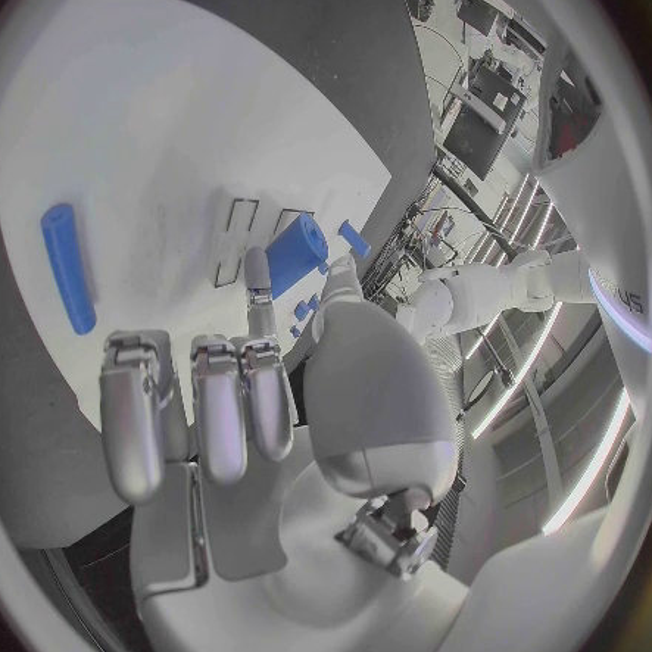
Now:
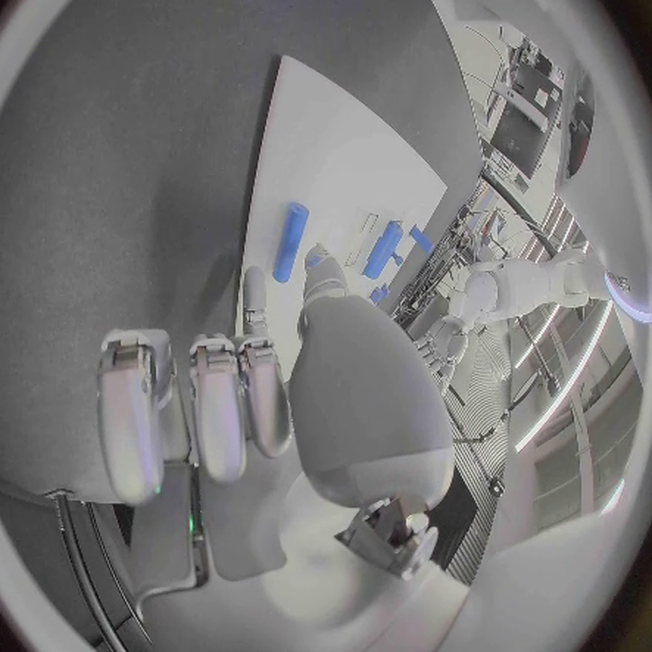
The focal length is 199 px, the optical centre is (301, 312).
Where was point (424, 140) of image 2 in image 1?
[352, 98]
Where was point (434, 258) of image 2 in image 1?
[381, 260]
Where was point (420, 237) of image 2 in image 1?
[356, 239]
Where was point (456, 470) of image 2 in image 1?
hidden
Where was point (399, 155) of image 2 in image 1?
[303, 111]
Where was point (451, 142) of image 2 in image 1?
[396, 115]
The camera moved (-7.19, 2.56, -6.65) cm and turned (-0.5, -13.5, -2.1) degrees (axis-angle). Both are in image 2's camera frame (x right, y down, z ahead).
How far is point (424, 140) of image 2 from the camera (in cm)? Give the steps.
In image 1: (352, 98)
Lens distortion: too large to triangulate
Depth by eye ≈ 17.3 cm
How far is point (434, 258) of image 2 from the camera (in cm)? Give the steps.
In image 1: (381, 260)
Lens distortion: too large to triangulate
Depth by eye ≈ 64.1 cm
